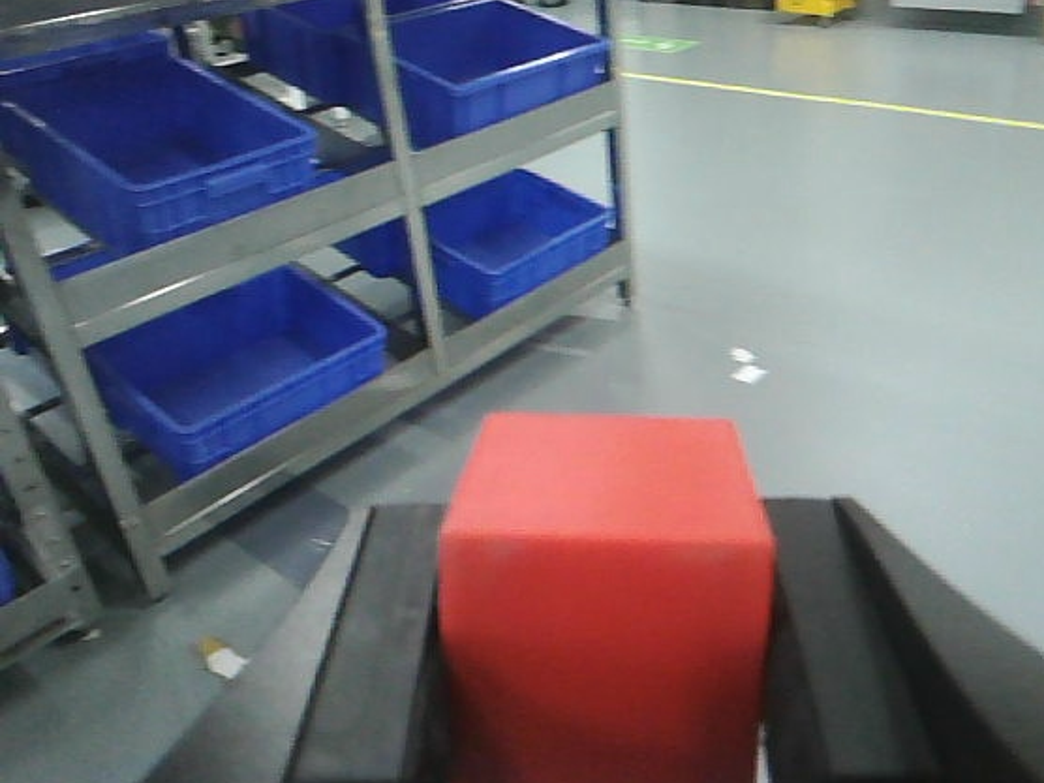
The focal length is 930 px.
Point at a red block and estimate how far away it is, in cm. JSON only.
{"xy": [607, 560], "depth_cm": 8.7}
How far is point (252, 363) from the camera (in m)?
1.85
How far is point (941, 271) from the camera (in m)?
2.36
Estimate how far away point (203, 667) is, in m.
1.42
